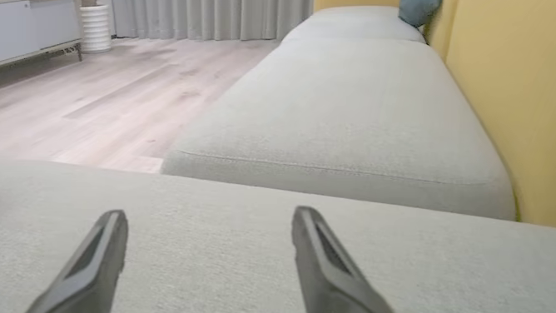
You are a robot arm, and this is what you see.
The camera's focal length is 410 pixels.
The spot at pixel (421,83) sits 40 in from the camera.
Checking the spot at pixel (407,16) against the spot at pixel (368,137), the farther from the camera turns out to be the spot at pixel (407,16).
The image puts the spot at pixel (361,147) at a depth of 27 in.
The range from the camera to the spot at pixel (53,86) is 95 in.
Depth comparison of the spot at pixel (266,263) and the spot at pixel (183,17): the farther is the spot at pixel (183,17).
